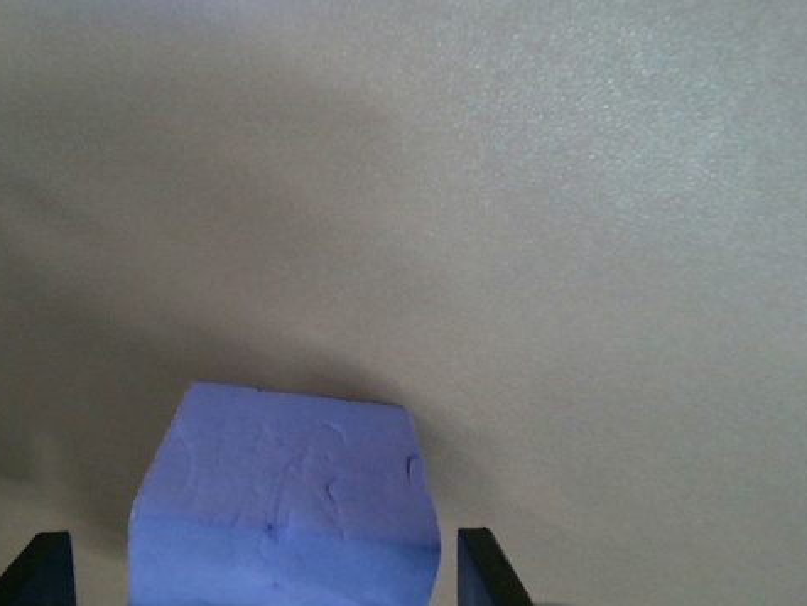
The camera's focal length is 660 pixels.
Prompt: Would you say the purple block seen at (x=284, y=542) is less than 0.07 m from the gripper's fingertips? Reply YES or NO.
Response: YES

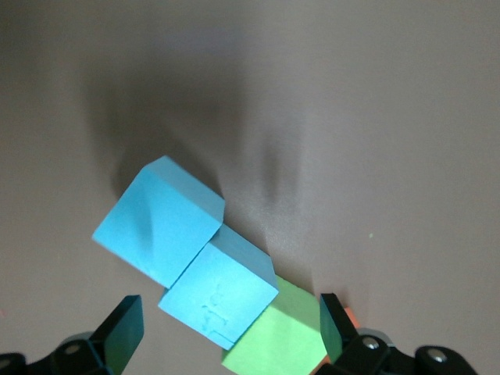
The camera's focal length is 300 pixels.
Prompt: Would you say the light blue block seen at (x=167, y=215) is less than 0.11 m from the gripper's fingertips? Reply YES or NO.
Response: YES

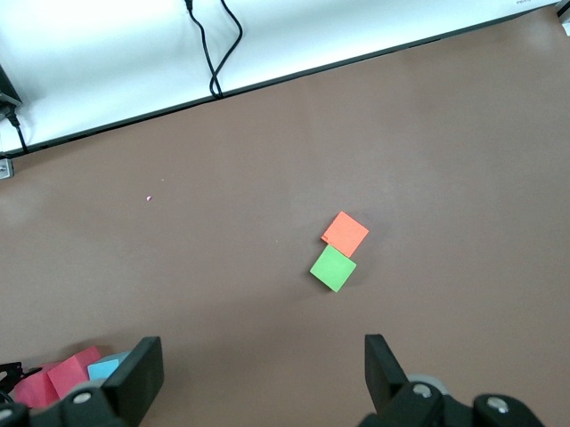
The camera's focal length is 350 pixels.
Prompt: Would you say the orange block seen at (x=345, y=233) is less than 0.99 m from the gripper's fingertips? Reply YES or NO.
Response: YES

